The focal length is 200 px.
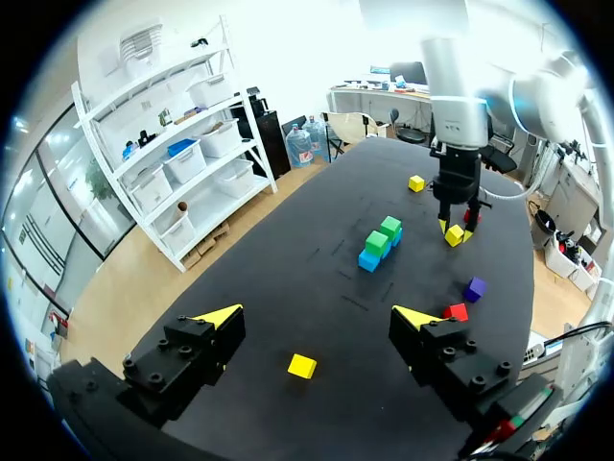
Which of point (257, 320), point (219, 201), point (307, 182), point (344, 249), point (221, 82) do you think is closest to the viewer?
point (257, 320)

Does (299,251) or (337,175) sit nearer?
(299,251)

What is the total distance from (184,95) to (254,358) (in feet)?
6.349

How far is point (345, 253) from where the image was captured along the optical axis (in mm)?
398

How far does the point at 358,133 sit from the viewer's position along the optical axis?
4.937ft

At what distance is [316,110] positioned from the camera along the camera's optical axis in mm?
2307

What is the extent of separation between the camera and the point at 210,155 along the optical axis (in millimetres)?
1347

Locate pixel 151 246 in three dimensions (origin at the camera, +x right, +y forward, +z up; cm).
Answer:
(-180.8, 166.4, -12.6)

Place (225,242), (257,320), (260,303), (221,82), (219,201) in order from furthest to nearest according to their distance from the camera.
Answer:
(219,201) > (225,242) > (221,82) > (260,303) > (257,320)

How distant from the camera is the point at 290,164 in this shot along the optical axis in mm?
2115

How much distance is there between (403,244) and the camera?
388 mm

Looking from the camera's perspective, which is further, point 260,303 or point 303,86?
point 303,86

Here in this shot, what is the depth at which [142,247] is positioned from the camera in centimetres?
167.8

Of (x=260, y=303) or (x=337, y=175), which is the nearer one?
(x=260, y=303)

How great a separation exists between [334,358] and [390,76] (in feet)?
9.551

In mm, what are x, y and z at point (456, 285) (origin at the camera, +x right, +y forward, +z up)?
(260, 302, -95)

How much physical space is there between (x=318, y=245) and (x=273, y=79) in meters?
2.178

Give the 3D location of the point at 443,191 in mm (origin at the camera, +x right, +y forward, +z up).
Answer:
(194, 259, 66)

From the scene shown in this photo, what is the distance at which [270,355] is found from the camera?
28.0 cm

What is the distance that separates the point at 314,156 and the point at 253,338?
210.7 centimetres

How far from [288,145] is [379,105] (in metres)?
1.665

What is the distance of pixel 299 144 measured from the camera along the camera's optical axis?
1930 mm

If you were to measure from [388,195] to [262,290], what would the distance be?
381mm
